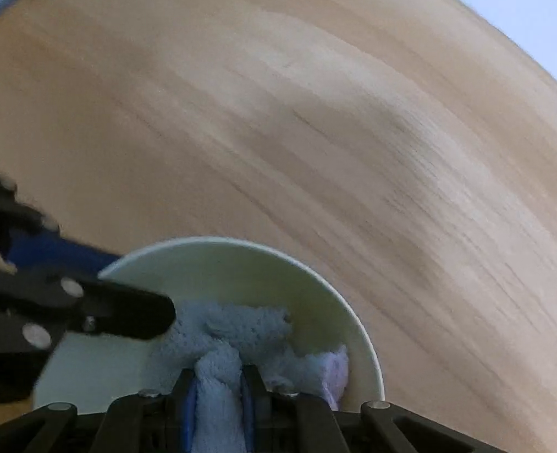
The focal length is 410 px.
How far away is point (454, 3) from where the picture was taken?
0.308 meters

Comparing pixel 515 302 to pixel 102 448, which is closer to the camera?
pixel 102 448

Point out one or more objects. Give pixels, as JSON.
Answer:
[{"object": "pale blue-grey cloth", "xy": [226, 343]}, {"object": "bowl", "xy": [341, 321]}]

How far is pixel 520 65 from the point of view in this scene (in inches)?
11.76

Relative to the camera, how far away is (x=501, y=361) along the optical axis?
0.727 feet

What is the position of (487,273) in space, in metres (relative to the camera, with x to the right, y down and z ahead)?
(0.135, 0.026, 0.238)

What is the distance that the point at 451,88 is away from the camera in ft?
0.921

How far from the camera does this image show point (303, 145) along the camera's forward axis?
9.87 inches

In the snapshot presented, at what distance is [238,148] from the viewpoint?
24.5 centimetres

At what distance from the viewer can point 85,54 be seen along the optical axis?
0.857ft

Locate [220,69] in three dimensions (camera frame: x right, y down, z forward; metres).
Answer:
(-0.037, -0.108, 0.264)

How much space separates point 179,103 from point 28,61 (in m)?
0.136

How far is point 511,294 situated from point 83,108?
1.005ft

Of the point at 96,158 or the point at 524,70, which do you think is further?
the point at 524,70

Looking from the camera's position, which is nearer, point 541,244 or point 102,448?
point 102,448

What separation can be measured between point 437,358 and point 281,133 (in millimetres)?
164

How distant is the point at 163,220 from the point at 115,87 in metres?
0.106

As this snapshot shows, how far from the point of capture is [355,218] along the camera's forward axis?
239 mm
